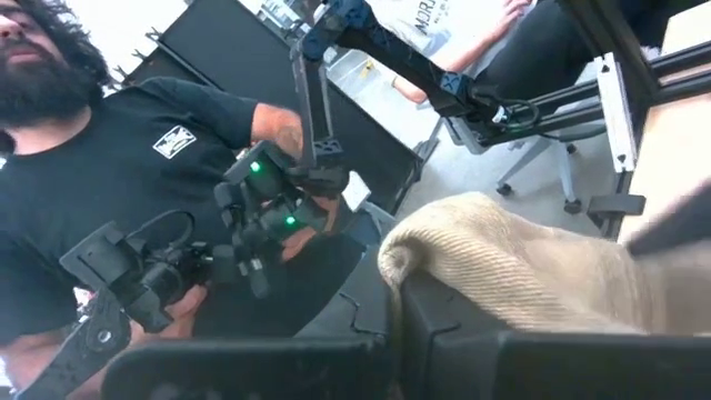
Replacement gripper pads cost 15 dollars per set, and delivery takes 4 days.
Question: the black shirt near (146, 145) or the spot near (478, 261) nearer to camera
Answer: The spot near (478, 261) is closer to the camera.

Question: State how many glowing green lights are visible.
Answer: Two green lights

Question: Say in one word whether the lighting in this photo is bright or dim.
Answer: Bright

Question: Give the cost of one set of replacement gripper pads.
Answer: 15 dollars

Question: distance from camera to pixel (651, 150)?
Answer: Roughly 18.0 inches.

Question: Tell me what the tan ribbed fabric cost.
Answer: I can't tell from the photo what the tan fabric cost.

